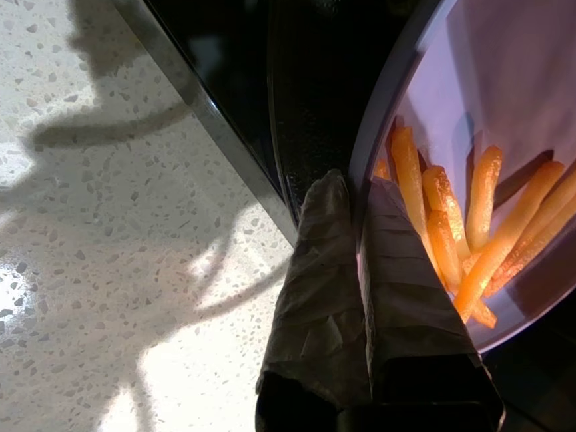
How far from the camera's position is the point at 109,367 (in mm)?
191

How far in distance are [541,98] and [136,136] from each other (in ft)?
0.51

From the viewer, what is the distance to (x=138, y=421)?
207 mm

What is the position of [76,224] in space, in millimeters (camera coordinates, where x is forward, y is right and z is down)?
(165, -78, 3)

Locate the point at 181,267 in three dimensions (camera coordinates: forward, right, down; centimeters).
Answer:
(19.4, -4.7, 2.3)

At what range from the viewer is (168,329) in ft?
0.66

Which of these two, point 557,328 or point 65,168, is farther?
point 557,328

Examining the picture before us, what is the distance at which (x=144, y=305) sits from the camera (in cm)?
19.1

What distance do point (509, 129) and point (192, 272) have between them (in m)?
0.15

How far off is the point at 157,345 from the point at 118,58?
0.403 feet

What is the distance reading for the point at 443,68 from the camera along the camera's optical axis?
0.13 meters

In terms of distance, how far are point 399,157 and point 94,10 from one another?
0.11 metres

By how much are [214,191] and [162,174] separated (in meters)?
0.02

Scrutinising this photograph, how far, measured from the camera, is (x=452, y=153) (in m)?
0.15

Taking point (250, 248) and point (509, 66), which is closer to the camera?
point (509, 66)

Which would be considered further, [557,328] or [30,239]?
[557,328]

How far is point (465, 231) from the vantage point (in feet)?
0.56

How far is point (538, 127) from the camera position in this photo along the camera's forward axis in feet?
0.56

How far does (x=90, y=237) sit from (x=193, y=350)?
7.7 centimetres

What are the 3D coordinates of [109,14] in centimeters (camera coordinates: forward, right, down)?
(14.5, -5.9, -6.6)

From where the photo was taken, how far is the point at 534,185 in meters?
0.18
